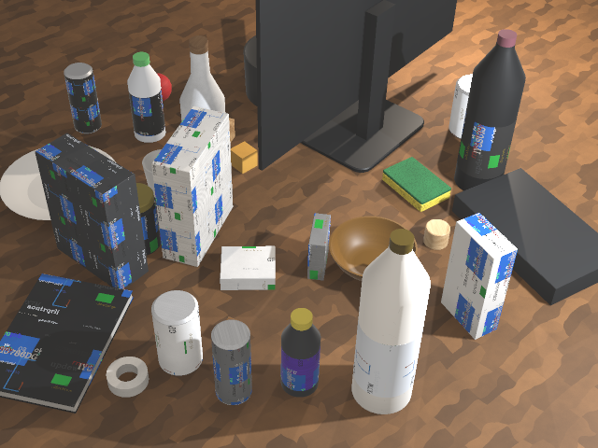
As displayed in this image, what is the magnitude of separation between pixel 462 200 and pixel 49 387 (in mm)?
751

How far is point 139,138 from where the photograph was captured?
1726mm

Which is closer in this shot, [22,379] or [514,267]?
[22,379]

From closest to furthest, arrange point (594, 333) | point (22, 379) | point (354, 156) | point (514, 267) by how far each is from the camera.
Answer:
point (22, 379)
point (594, 333)
point (514, 267)
point (354, 156)

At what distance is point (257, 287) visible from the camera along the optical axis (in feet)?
4.742

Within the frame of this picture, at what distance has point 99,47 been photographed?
1.971 metres

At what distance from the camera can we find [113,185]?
4.307 feet

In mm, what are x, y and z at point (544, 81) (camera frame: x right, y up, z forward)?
(522, 303, 1903)

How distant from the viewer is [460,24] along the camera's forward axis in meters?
2.067

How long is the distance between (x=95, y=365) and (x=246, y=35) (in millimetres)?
961

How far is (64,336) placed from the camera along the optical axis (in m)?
1.353

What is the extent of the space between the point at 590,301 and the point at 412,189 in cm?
36.2

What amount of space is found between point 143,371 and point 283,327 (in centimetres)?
22.9

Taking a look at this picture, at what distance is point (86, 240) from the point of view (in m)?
1.417

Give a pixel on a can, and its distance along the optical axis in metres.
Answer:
[82, 97], 1.680 metres

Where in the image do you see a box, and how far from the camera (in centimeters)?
(193, 185), 137.5 centimeters

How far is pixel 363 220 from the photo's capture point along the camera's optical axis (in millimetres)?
1518

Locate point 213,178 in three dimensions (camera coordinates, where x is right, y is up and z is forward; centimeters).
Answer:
(-13.9, 7.4, 145.7)

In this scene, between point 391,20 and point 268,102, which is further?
point 391,20
